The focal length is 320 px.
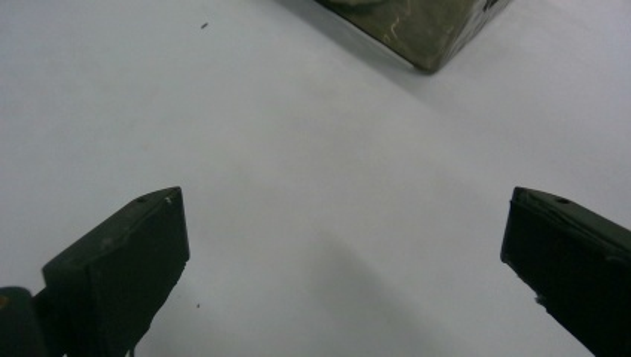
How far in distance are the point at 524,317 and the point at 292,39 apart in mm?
205

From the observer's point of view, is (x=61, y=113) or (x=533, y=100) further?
(x=533, y=100)

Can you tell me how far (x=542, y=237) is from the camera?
0.243ft

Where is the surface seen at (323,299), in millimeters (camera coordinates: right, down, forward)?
(4, 55, 146)

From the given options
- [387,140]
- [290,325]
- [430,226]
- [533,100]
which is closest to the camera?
[290,325]

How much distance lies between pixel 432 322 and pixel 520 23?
0.23 m

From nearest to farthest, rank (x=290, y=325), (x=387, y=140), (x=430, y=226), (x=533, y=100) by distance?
(x=290, y=325) → (x=430, y=226) → (x=387, y=140) → (x=533, y=100)

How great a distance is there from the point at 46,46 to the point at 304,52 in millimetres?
159

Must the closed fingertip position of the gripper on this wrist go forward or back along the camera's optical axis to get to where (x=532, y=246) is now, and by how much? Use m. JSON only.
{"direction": "back", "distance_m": 0.035}

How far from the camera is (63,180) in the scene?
161mm

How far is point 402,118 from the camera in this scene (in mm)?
193

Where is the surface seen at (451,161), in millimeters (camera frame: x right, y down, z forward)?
(77, -9, 183)

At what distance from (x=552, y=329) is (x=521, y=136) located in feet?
0.35

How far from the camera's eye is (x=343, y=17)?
0.741ft

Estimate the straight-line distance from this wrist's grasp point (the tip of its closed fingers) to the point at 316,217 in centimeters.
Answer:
5.2

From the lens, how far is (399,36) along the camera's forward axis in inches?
7.94

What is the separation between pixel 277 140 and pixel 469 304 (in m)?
0.13

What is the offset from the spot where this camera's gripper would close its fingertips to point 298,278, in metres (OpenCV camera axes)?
(-0.016, 0.040, 0.036)

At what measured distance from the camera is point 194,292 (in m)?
0.14

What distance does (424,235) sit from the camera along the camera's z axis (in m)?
0.16

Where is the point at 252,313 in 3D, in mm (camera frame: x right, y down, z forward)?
(-27, 59, 141)

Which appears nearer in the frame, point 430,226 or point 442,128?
point 430,226

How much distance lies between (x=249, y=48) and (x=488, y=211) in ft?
0.57

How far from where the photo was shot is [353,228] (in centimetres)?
16.1

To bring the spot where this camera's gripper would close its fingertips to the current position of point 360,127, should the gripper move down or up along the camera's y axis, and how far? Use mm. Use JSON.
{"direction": "up", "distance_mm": 36}

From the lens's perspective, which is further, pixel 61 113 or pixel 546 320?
pixel 61 113

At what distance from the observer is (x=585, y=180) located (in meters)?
0.18
